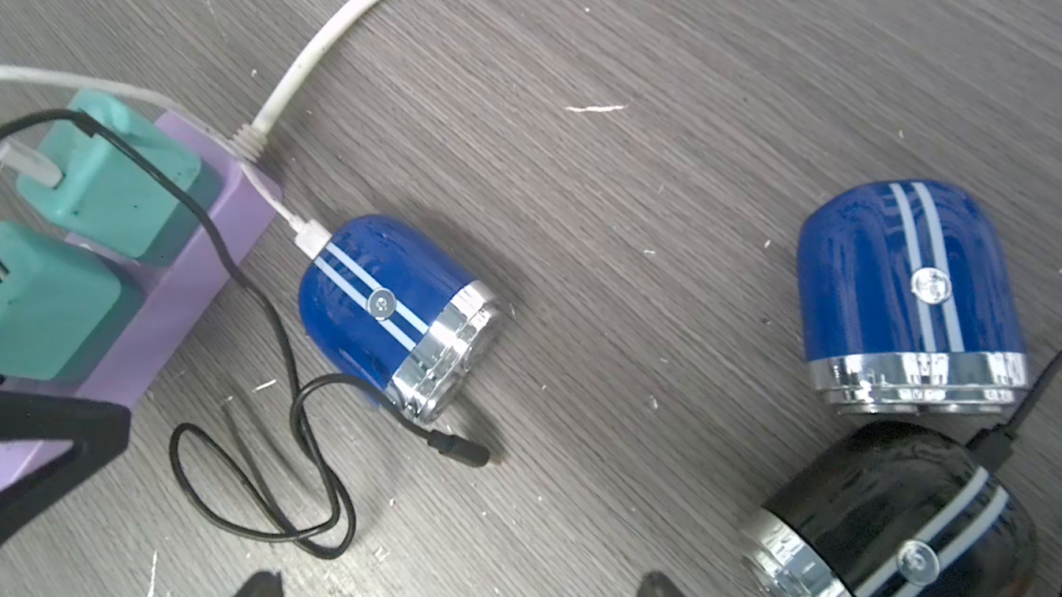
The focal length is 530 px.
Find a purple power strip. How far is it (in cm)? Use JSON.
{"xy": [180, 288], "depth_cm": 21.4}
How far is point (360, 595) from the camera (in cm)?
19.7
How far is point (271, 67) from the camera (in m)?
0.25
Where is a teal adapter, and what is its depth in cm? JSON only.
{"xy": [43, 302], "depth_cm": 17.2}
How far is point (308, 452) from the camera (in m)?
0.21
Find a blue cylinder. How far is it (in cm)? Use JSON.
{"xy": [911, 321], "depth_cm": 15.7}
